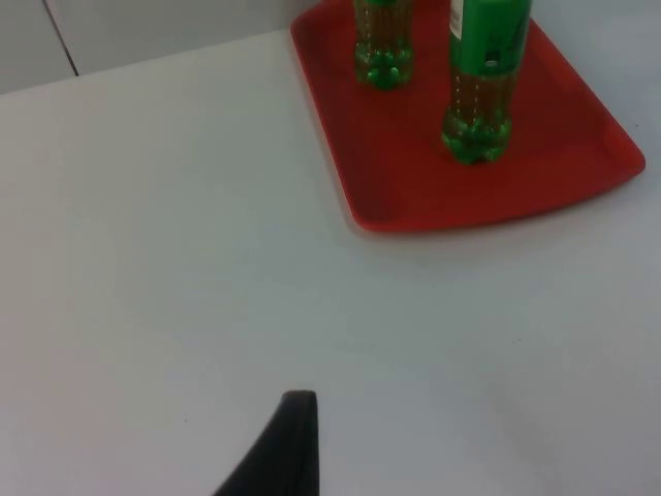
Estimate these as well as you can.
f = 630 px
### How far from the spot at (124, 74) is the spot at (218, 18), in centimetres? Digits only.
12.2

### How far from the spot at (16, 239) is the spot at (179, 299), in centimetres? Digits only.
17.0

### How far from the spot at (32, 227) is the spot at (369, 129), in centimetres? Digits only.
31.9

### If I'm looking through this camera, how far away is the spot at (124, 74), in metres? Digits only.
0.706

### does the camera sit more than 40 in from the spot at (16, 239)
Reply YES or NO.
NO

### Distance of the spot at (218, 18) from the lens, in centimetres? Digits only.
71.1

